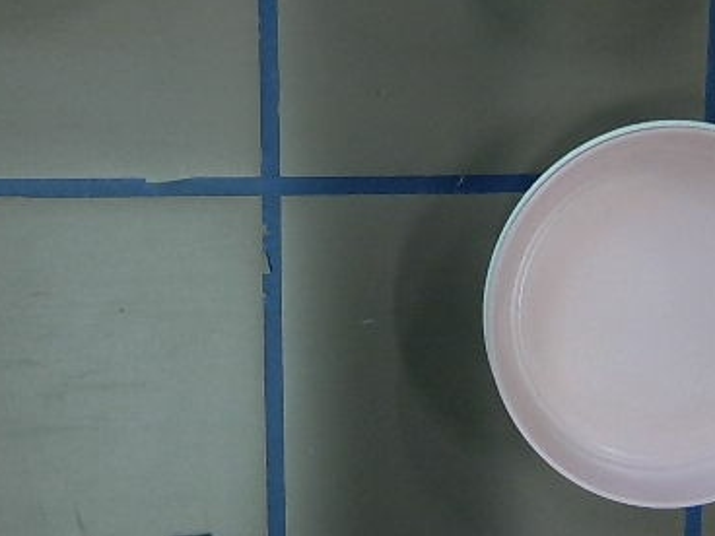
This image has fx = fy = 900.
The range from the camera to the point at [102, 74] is 47.0 centimetres.
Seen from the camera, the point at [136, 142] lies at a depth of 47.6 centimetres.
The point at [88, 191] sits 47.9 centimetres from the camera.
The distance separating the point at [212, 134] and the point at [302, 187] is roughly 5.4 centimetres.
